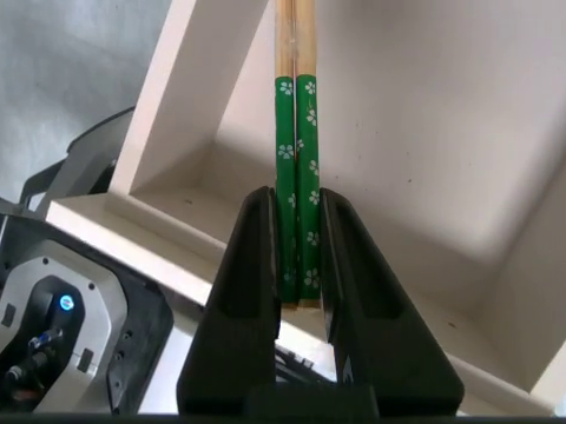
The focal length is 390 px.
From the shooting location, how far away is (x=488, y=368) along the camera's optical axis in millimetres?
292

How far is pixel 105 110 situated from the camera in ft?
2.910

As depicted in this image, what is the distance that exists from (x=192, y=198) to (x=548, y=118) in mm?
349

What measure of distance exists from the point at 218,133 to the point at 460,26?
263 millimetres

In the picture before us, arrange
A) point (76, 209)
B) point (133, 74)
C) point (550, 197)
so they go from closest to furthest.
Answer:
point (76, 209) → point (550, 197) → point (133, 74)

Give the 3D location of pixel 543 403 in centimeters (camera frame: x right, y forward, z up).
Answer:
(17.9, 27.3, -13.3)

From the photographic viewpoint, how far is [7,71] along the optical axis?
0.918 meters

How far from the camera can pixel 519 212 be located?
388 millimetres

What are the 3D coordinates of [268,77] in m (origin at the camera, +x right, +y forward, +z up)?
(-0.016, 0.406, 0.142)

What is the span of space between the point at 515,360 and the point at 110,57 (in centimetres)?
93.3

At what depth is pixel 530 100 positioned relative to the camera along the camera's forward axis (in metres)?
0.375

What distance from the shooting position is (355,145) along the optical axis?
1.323 ft

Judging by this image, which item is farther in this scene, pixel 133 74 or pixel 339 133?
pixel 133 74

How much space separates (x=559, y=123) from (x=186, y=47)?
13.64 inches

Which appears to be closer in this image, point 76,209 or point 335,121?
point 76,209

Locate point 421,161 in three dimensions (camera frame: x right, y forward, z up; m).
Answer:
(0.139, 0.396, 0.051)

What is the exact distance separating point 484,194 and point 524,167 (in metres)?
0.044

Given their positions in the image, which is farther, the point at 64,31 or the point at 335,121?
the point at 64,31

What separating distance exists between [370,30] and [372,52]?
22 mm

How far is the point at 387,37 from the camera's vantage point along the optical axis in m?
0.385

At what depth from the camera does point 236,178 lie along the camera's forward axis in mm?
429

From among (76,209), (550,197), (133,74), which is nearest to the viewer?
(76,209)

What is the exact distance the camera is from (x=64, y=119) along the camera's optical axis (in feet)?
2.989
